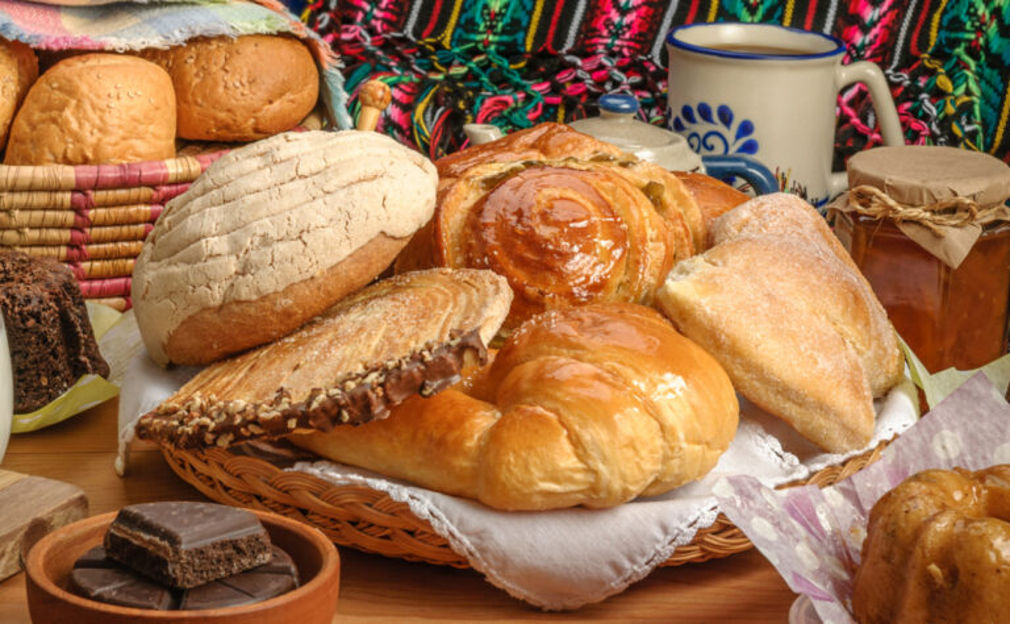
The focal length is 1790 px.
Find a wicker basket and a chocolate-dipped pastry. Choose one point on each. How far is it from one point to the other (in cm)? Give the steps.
Wicker basket: at (393, 519), depth ≈ 65.2 cm
Chocolate-dipped pastry: at (342, 364), depth ≈ 66.6 cm
Gap in the image plane ≈ 6.0 cm
Depth gap = 66.6 - 65.2 = 1.4 cm
Total distance = √(gap in the image plane² + depth gap²) = √(6.0² + 1.4²) = 6.2 cm
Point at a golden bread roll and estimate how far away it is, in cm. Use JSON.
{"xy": [562, 419], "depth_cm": 64.6}
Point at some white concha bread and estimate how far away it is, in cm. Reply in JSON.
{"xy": [275, 241], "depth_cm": 70.7}
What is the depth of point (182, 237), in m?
0.732
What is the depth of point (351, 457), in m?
0.672
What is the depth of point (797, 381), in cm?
70.1
